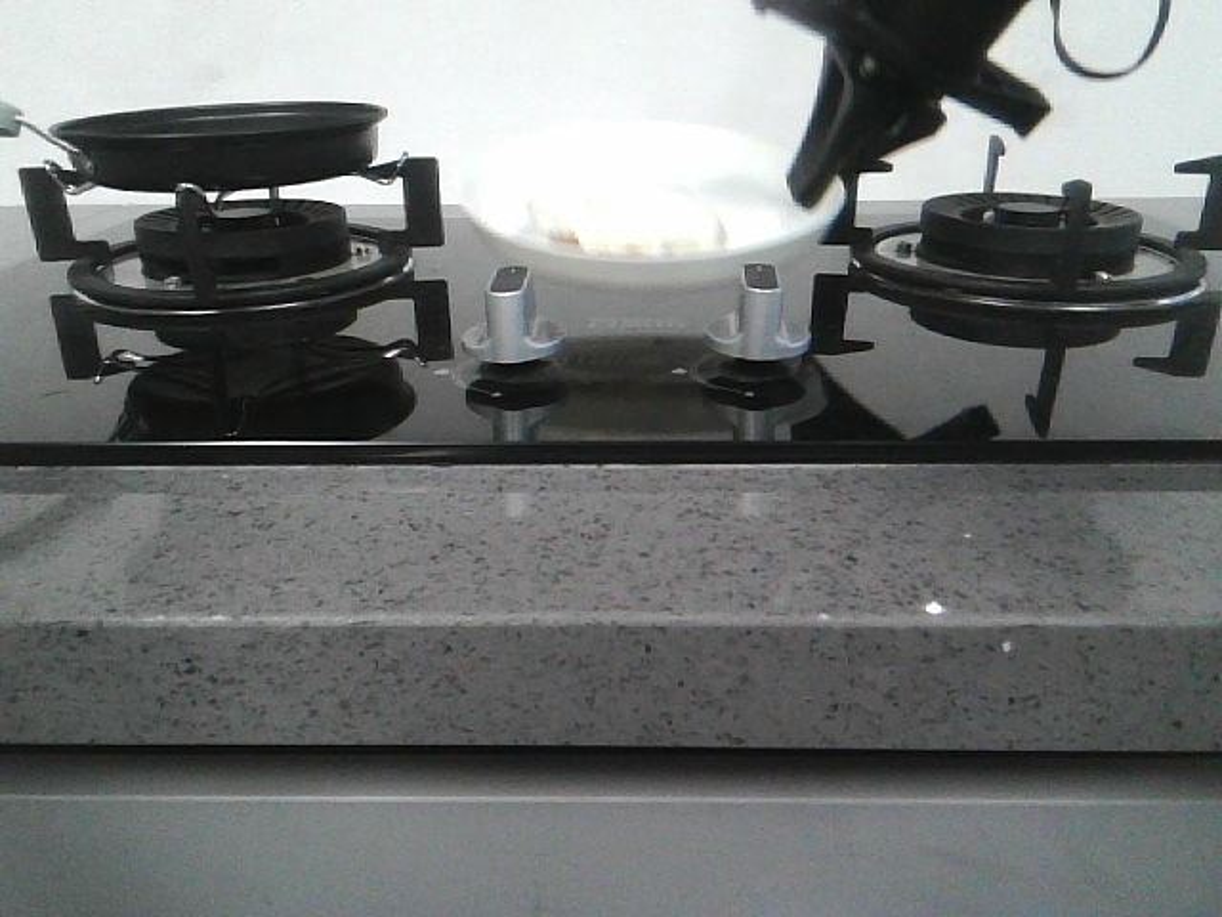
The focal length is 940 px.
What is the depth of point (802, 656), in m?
0.234
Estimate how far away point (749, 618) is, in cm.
23.1
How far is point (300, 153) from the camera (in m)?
0.450
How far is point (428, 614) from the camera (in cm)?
23.3
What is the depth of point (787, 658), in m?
0.234
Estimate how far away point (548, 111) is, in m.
0.762
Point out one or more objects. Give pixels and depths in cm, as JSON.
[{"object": "black frying pan mint handle", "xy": [249, 144], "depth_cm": 43.4}]
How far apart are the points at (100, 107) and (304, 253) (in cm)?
41.5
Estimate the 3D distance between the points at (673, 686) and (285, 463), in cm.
15.5
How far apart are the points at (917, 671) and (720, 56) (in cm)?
62.6
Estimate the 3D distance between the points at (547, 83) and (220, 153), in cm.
38.1
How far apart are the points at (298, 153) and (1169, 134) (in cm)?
68.6
